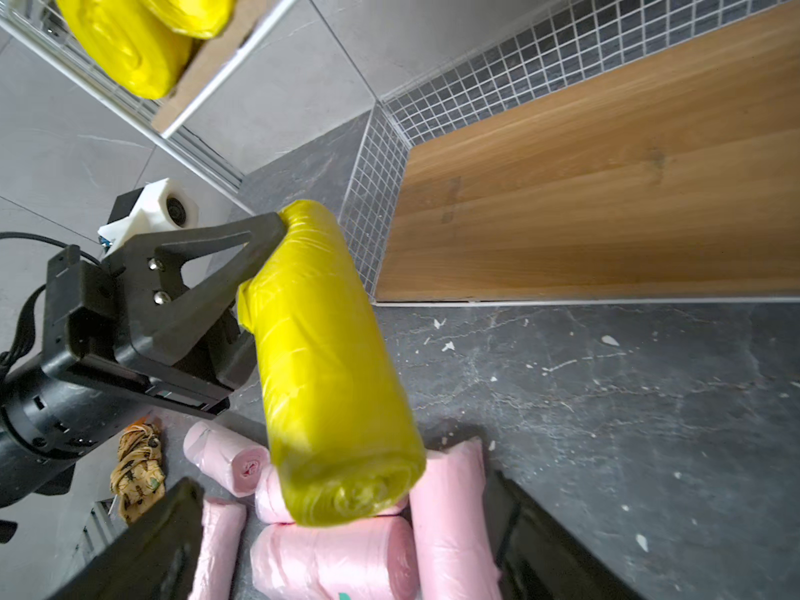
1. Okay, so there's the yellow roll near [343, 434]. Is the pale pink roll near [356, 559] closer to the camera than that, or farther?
Farther
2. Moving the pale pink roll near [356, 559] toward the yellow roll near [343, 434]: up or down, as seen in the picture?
Up
